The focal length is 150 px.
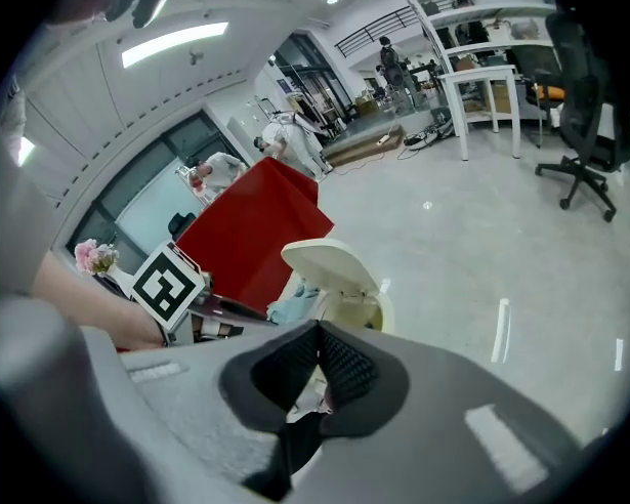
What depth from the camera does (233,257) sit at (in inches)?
13.07

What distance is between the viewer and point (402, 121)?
184.7 centimetres

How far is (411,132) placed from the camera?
6.109ft

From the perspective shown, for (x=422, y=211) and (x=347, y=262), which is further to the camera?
(x=422, y=211)

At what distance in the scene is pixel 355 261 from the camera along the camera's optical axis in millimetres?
257

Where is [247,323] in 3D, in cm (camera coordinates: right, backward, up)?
(-8.8, -18.3, -9.3)

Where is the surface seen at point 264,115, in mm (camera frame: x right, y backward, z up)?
(-950, -2241, 2545)

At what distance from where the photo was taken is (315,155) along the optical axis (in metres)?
2.298

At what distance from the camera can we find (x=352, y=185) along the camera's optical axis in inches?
69.65

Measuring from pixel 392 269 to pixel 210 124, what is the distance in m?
3.961

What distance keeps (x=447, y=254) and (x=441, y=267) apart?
9.2 cm

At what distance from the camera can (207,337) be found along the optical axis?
0.515ft

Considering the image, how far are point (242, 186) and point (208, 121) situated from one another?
366.3 centimetres

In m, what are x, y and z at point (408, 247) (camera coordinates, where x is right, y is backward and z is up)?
(0.562, -0.852, 0.025)

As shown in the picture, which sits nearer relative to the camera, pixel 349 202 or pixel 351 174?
pixel 349 202

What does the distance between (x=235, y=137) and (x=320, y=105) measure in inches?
109.58

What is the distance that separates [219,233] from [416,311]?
0.812 metres

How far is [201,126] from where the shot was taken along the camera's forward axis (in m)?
2.145

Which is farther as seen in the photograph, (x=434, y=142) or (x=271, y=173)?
(x=434, y=142)

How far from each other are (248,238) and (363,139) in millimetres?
2914

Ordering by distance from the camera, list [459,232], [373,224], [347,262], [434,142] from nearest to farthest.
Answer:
[347,262], [459,232], [373,224], [434,142]

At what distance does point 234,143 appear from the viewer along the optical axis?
247.5 cm

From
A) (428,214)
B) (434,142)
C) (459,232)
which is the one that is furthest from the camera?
(434,142)
